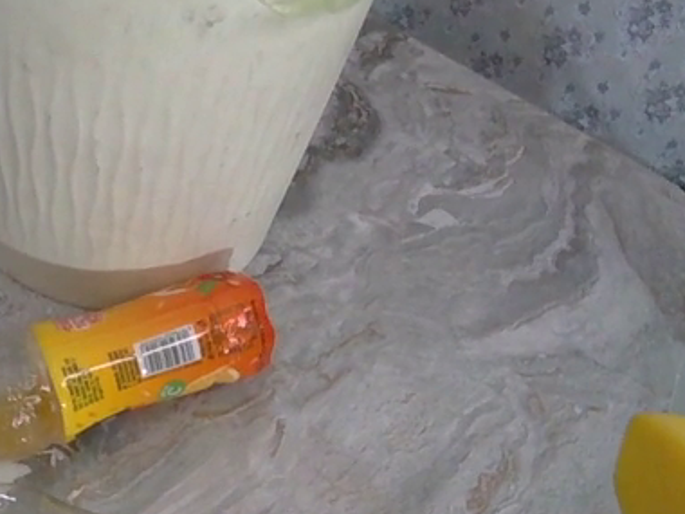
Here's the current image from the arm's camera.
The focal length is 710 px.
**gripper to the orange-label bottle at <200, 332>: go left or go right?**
left

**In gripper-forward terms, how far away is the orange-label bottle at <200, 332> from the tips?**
0.23m

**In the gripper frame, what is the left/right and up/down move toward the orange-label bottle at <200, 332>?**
0.03m to the left, then 0.16m down

